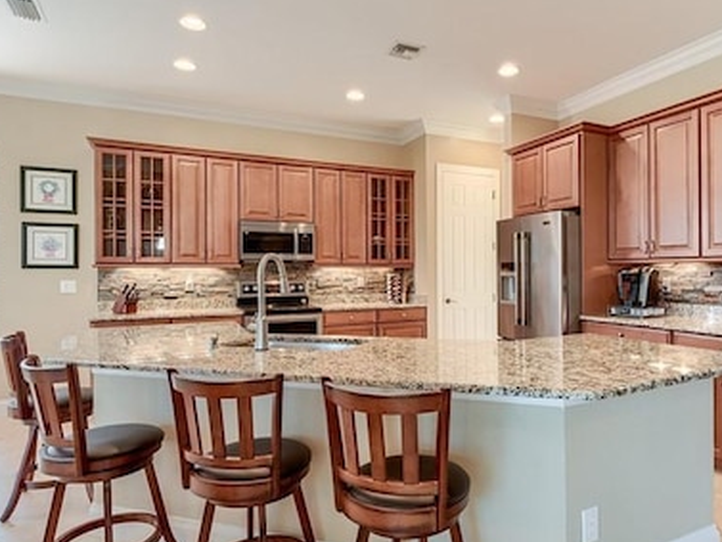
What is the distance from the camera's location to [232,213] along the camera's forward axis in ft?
18.2

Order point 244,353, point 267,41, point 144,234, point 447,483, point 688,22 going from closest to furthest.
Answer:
point 447,483 → point 244,353 → point 688,22 → point 267,41 → point 144,234

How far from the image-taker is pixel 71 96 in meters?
5.25

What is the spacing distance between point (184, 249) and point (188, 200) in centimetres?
49

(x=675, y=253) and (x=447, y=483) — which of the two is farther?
(x=675, y=253)

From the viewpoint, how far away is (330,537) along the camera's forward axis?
7.37 ft

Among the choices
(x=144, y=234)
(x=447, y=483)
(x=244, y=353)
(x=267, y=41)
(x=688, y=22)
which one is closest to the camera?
(x=447, y=483)

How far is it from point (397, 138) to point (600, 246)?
3055 millimetres

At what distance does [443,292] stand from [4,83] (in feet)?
14.8

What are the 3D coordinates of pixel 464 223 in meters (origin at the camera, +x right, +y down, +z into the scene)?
(1.24, -0.56, 5.95)

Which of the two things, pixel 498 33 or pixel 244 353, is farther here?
pixel 498 33

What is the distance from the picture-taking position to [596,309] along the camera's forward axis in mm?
4110

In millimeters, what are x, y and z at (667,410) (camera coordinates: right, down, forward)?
(1258, 572, 1964)

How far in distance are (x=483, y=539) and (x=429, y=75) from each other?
3.68m

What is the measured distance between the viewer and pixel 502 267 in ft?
15.7

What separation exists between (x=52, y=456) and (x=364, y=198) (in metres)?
4.29

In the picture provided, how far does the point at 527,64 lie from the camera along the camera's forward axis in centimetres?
404

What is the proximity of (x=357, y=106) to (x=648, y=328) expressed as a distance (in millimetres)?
3544

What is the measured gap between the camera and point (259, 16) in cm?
356

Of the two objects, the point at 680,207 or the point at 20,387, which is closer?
the point at 20,387

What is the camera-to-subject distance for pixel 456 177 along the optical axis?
19.4 feet

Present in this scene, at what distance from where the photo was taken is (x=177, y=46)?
4.14 metres

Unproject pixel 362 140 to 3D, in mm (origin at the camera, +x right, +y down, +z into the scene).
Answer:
(70, -1544, 6213)
